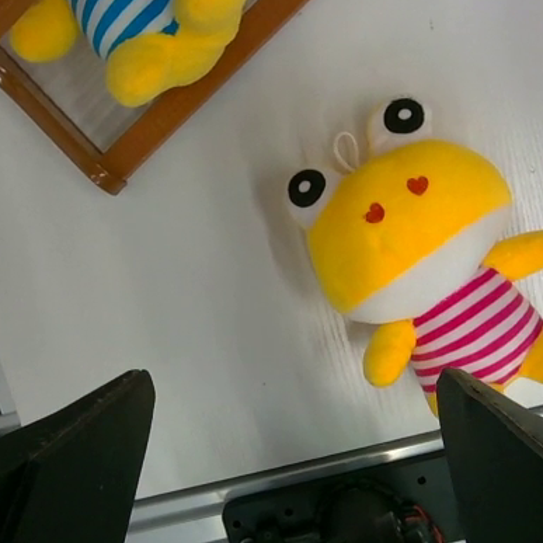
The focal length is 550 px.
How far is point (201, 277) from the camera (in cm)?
38.5
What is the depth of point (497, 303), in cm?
32.2
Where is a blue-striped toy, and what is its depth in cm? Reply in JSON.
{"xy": [159, 28], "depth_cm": 27.6}
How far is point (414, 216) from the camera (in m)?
0.29
